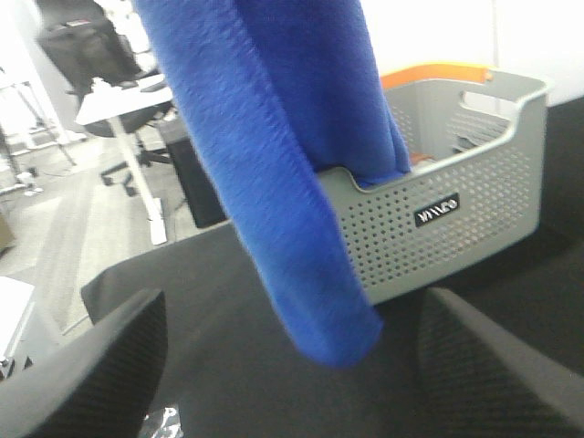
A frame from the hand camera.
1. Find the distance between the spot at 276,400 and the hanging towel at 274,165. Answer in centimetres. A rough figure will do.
approximately 27 centimetres
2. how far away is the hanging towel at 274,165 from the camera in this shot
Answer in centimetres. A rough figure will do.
approximately 20 centimetres
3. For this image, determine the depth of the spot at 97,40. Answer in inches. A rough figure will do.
approximately 96 inches
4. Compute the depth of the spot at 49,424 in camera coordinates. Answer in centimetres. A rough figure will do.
approximately 7 centimetres
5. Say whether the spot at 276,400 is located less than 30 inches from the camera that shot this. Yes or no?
yes
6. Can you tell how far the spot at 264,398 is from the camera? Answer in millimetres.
approximately 396 millimetres
